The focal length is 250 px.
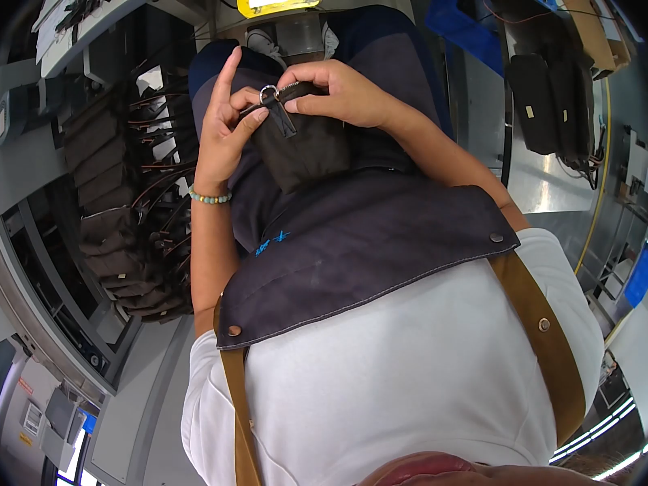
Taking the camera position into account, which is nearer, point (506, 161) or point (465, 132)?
point (506, 161)

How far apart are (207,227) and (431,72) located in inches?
32.64

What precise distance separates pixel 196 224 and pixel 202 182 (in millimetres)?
62

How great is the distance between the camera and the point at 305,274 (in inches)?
7.43

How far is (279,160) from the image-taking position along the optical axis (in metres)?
0.267

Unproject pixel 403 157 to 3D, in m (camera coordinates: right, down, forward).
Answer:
(0.115, -0.124, 0.335)

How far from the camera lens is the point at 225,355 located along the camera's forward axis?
0.165 m

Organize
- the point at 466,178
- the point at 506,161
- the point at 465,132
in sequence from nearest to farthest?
the point at 466,178 < the point at 506,161 < the point at 465,132

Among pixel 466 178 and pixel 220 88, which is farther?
pixel 466 178

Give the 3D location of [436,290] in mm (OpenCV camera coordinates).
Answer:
(79, 33, 161)

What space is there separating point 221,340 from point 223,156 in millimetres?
183

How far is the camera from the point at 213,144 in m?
0.236

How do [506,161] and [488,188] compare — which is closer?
[488,188]

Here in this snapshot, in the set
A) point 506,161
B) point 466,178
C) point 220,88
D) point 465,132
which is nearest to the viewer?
point 220,88

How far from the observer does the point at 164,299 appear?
0.548m

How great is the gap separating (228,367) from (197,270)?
0.199 metres

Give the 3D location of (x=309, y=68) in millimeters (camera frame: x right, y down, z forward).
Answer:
(-14, -174, 204)

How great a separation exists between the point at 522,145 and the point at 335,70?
52.1 cm

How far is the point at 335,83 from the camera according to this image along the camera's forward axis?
211mm

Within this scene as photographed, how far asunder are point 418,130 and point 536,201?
54.7cm

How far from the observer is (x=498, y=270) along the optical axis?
156 mm

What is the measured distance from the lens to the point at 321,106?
0.210 meters

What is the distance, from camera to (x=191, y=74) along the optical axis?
0.326m
